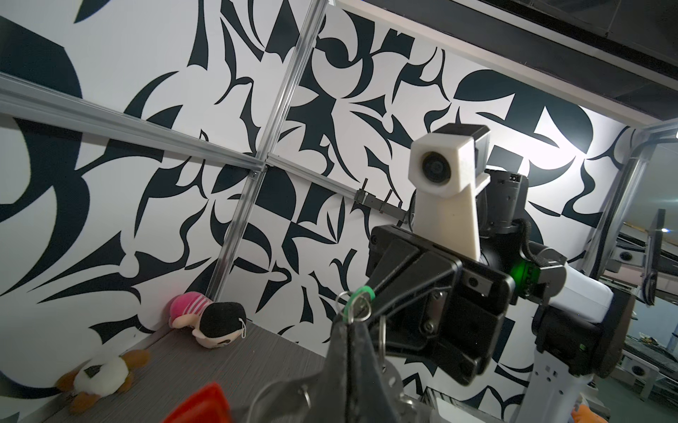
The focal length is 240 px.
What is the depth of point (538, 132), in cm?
71.3
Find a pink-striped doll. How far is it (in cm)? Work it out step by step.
Pixel: (215, 320)
Edges: (170, 311), (245, 331)
Span in the image = sqrt((245 - 170)^2 + (331 - 311)^2) = 78 px
Real span ≈ 18.2 cm
Distance from the camera = focal length * real span / span in the image = 240 * 18.2 / 78 = 56.0 cm
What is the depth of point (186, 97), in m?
0.414
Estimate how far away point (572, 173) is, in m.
0.712
